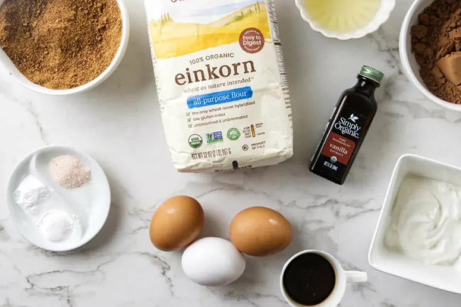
Prompt: What's the z-distance of the white plate from the camera?
A) 58.9 cm B) 102.5 cm
Response: A

Prompt: How far apart, point to point, are point <419, 219> and the white plate @ <62, 198>?
A) 12.2 cm B) 33.6 cm C) 7.4 cm D) 20.3 cm
Response: B

Prompt: What's the z-distance of the bag of einkorn flour @ <216, 59> from the camera?
A) 114.7 cm B) 53.9 cm
Response: B

Prompt: Depth to the dark brown glass bottle @ <347, 128>, please.
A) 56.5 cm B) 28.4 cm C) 40.1 cm
Response: A

Prompt: Tell me the distance from the viewpoint to point <446, 34>.
A) 147.8 cm B) 56.7 cm C) 91.6 cm D) 35.2 cm
Response: B

